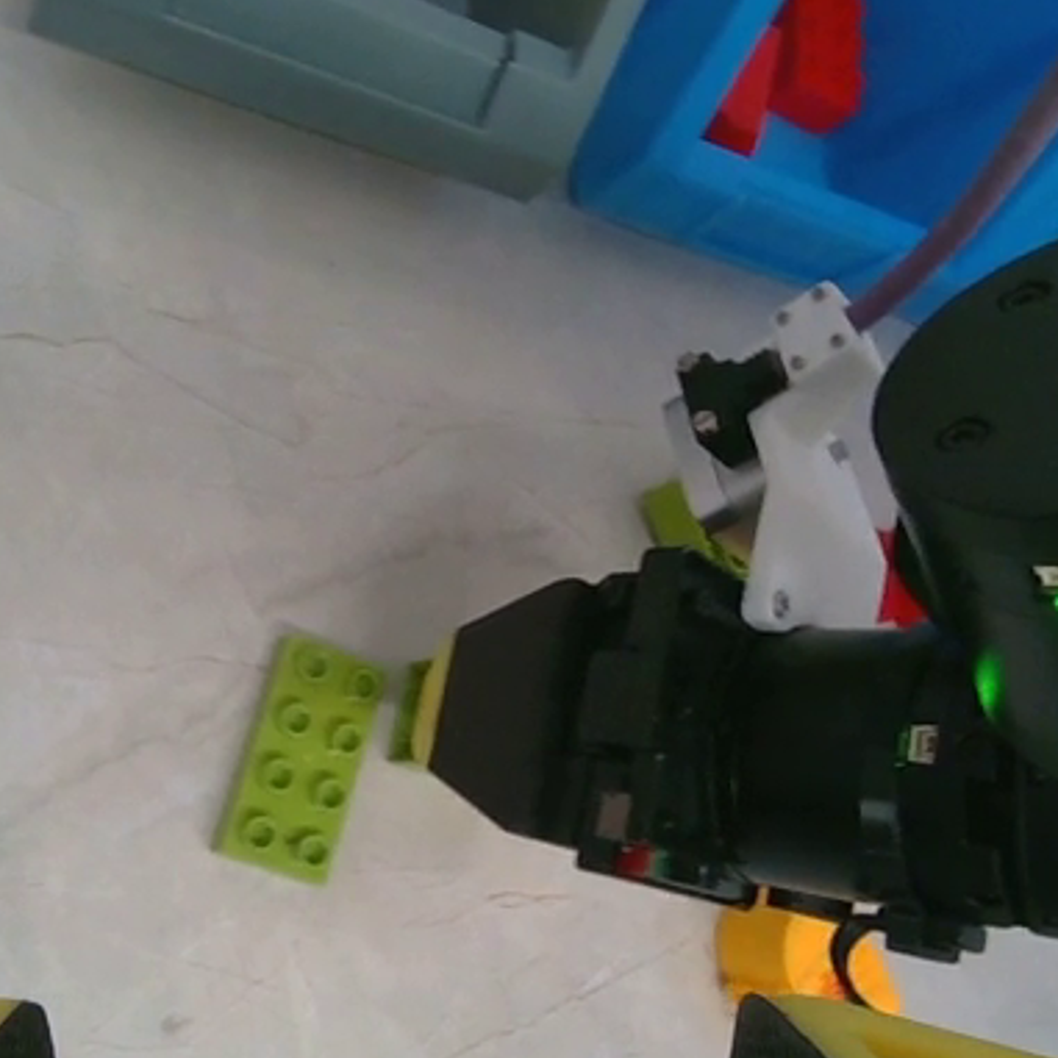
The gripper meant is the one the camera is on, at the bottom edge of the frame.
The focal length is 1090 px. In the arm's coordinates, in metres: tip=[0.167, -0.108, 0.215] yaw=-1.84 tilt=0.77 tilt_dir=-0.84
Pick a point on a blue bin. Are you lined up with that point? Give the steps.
Blue bin: pixel (828, 206)
Going straight down, the gripper lands at: (4, 911)
Gap right in the image: about 0.239 m
Gap up in the image: about 0.220 m
Image right, in the arm's axes = (cos(yaw), sin(yaw)) = (cos(-1.84), sin(-1.84)) = (-0.266, -0.964)
Image up, in the arm's axes = (-sin(yaw), cos(yaw)) = (0.964, -0.266)
Move = gap right * image right + gap up * image up = 0.239 * (-0.266, -0.964) + 0.220 * (0.964, -0.266) = (0.149, -0.289) m
Target = tip + move = (0.167, -0.108) + (0.149, -0.289) = (0.316, -0.397) m
Distance to move = sqrt(0.149^2 + (-0.289)^2) = 0.325 m
Lined up (within 0.02 m)? 0.325 >= 0.02, so no
